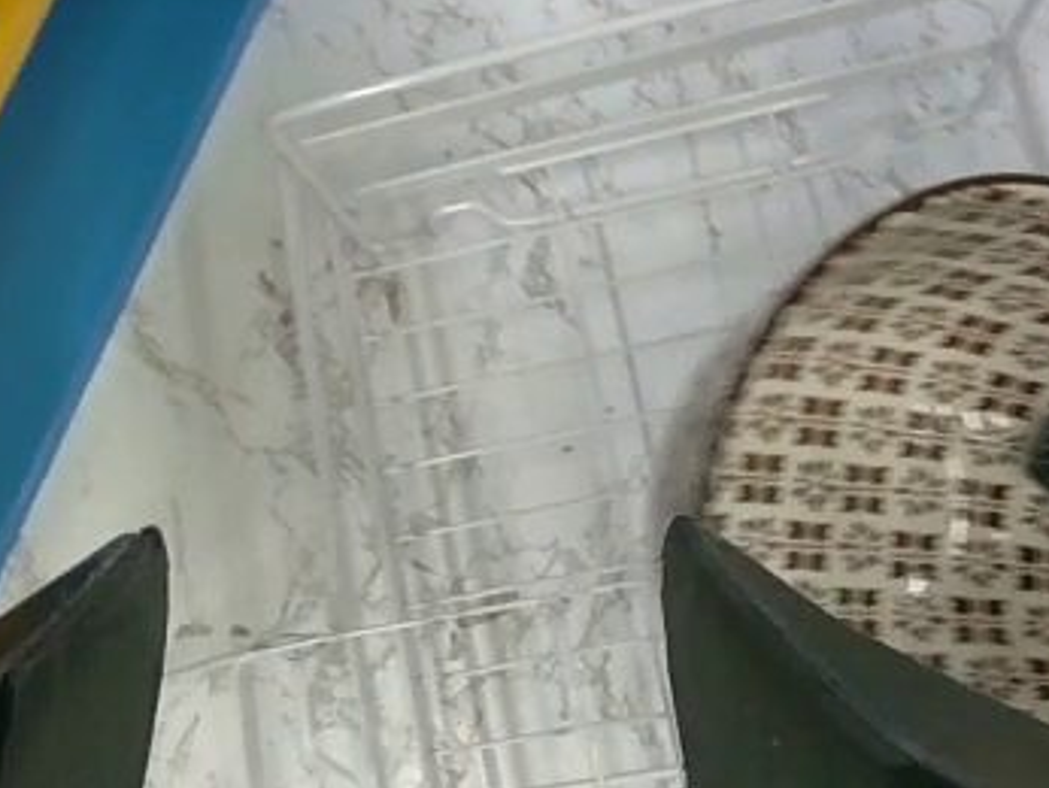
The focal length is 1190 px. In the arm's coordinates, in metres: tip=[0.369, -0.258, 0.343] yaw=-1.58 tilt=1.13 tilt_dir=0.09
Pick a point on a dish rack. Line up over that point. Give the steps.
Dish rack: pixel (547, 237)
Spot straight below the gripper: (601, 658)
Gap right in the picture: about -0.015 m
Gap up in the picture: about 0.173 m
Picture right, in the arm's axes = (cos(yaw), sin(yaw)) = (cos(-1.58), sin(-1.58)) = (-0.009, -1.000)
Picture up, in the arm's axes = (-sin(yaw), cos(yaw)) = (1.000, -0.009)
Move = gap right * picture right + gap up * picture up = -0.015 * (-0.009, -1.000) + 0.173 * (1.000, -0.009) = (0.173, 0.013) m
Target = tip + move = (0.369, -0.258) + (0.173, 0.013) = (0.542, -0.245) m
Distance to move = sqrt(0.173^2 + 0.013^2) = 0.173 m
Already lined up (within 0.02 m)? 0.173 >= 0.02, so no
